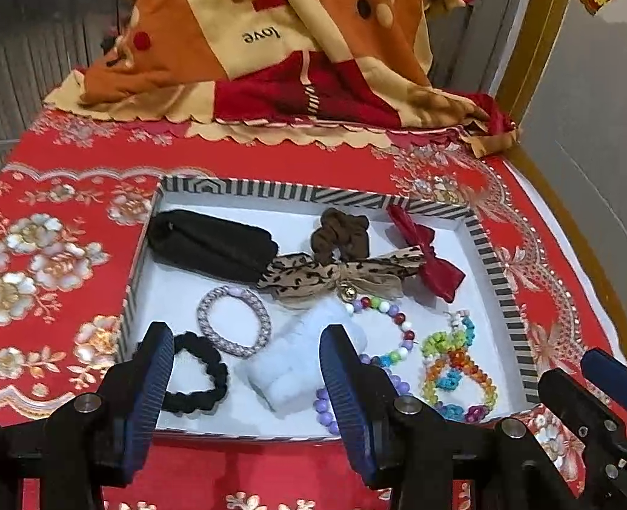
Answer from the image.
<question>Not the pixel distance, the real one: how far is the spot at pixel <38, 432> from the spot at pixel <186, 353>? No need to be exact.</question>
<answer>~0.20 metres</answer>
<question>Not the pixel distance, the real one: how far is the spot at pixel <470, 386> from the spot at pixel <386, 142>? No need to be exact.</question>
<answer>~0.35 metres</answer>
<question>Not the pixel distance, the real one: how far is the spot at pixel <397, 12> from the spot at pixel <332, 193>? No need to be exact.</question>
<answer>~0.42 metres</answer>
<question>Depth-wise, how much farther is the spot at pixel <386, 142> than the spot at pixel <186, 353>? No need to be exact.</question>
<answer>~0.25 metres</answer>
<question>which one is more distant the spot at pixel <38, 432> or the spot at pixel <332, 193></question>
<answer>the spot at pixel <332, 193></answer>
